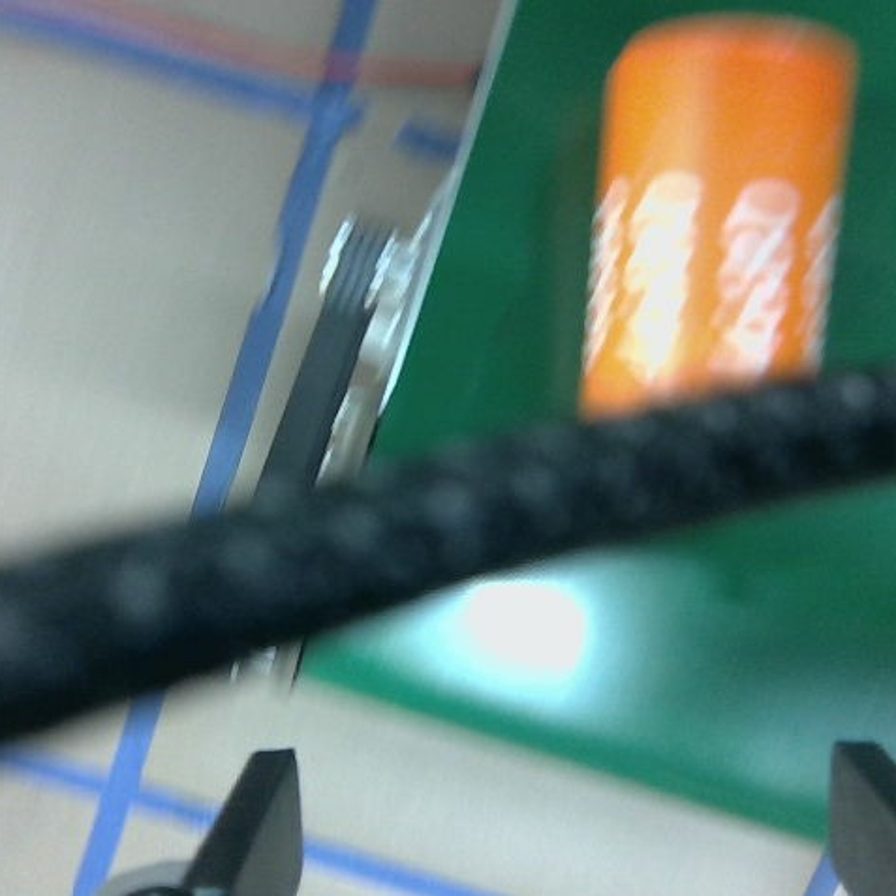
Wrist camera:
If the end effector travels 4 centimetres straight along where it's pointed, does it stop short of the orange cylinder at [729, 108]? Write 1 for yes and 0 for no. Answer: 0
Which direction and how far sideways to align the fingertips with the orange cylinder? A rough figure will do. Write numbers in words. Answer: right: three centimetres
